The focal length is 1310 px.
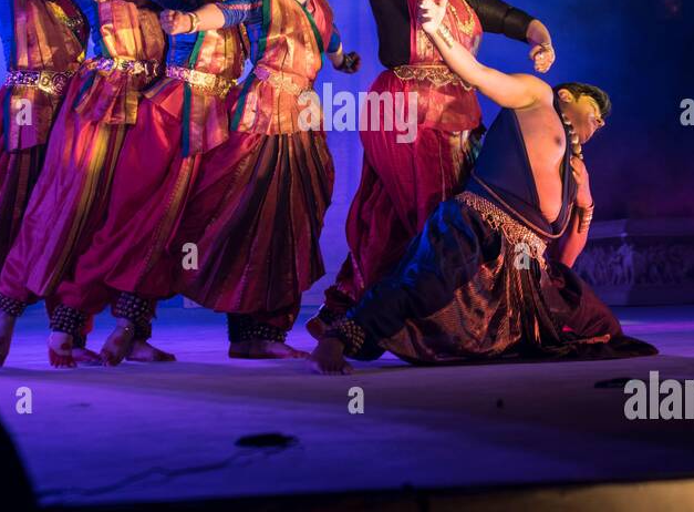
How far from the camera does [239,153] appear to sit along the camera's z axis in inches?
200

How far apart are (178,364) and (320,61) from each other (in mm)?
1280

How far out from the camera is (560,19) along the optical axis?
1091 cm

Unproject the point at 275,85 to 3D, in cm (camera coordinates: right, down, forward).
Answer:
(-28, -66, 507)

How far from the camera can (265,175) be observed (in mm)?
5056

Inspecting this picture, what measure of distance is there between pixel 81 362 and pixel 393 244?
126 centimetres

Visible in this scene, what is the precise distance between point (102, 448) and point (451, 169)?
256cm

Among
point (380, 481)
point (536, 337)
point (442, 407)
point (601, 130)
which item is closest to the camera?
point (380, 481)

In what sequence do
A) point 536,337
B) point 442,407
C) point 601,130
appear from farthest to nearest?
point 601,130
point 536,337
point 442,407

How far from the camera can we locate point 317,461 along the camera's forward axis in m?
2.31

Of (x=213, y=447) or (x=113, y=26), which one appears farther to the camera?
(x=113, y=26)

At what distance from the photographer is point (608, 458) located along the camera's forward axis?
229 cm

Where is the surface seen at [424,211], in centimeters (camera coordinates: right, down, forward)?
(29, -17, 484)

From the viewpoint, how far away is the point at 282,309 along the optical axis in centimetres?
514

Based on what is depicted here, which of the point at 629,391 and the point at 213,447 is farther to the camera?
the point at 629,391

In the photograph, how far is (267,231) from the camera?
5.03 m

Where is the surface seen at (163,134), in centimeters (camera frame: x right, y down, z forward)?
(-71, -47, 504)

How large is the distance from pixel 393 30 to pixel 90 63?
1.20 meters

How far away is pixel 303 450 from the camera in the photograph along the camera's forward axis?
2452 mm

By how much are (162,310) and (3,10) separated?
6029 millimetres

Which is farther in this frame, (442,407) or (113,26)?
(113,26)

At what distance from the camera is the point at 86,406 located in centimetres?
339

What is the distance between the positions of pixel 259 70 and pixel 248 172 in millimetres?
401
